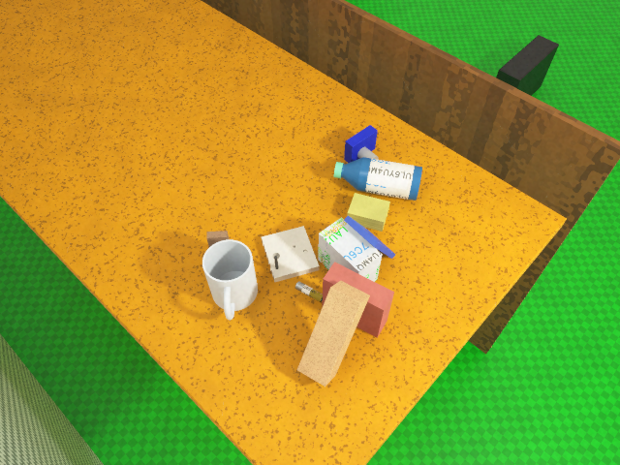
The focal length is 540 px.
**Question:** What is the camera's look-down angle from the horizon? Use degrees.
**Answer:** 55°.

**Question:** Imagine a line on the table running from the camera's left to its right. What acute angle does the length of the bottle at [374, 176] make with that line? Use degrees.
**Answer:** 13°.

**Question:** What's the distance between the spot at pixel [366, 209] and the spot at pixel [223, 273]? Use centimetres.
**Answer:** 27.9 cm.

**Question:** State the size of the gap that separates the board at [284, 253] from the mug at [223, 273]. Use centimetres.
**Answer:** 3.0 cm.

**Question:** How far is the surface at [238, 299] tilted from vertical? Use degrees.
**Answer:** 0°.

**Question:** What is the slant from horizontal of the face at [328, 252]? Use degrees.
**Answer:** 90°.

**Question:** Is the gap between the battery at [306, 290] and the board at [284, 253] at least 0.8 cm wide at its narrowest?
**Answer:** Yes.

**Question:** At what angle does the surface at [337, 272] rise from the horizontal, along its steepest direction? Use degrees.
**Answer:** 0°.

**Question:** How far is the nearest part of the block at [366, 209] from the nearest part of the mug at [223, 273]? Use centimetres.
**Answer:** 20.2 cm.

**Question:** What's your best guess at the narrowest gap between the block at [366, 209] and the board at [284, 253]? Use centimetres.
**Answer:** 8.0 cm.

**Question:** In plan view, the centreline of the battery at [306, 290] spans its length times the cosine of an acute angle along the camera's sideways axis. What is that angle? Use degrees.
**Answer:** 32°.

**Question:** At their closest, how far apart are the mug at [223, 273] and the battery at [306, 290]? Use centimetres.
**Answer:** 6.3 cm.

